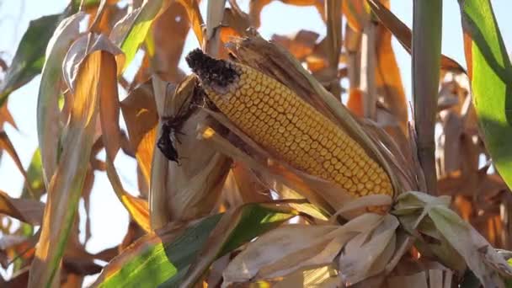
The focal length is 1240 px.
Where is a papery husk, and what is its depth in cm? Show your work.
Location: (312, 95)
Endpoints: (239, 38), (409, 184)
Span in pixels = sqrt((409 - 239)^2 + (184 - 38)^2) = 224 px
Actual span ≈ 17.5 cm
Depth = focal length * actual span / span in pixels = 1240 * 17.5 / 224 = 96.9 cm
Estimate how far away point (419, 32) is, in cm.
100.6
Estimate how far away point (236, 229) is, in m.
0.950
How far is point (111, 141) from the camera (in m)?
1.013
